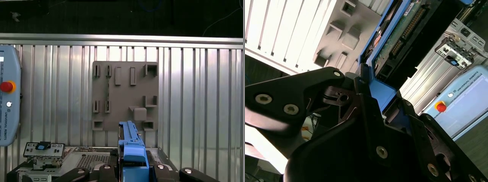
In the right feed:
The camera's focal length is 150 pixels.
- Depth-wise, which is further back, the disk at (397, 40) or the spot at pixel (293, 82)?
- The disk at (397, 40).
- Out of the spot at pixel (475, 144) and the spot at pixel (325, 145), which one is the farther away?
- The spot at pixel (475, 144).
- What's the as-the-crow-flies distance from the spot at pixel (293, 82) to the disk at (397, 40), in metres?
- About 0.087 m.
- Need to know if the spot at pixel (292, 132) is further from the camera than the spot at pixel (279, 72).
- No.
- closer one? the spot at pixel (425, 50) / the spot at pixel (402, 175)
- The spot at pixel (402, 175).
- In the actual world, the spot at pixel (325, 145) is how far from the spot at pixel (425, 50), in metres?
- About 0.102 m.
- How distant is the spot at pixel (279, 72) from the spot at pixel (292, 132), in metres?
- About 1.511 m.
